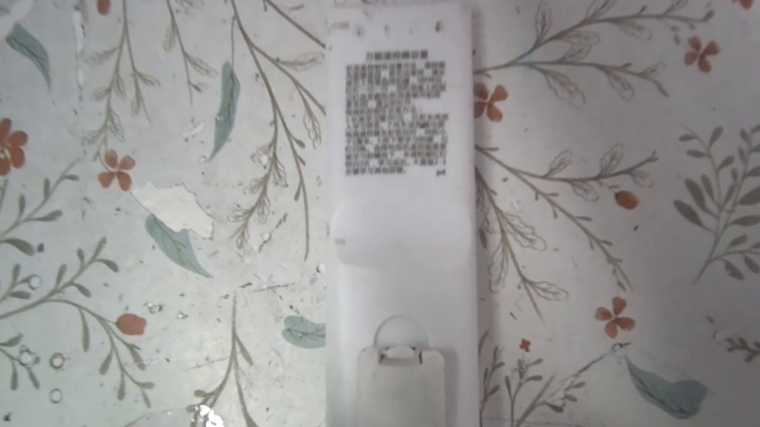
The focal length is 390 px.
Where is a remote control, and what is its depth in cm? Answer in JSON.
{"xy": [400, 295], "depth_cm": 11.9}
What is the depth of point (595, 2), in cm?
14.2
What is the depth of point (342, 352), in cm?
12.0
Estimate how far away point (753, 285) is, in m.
0.133
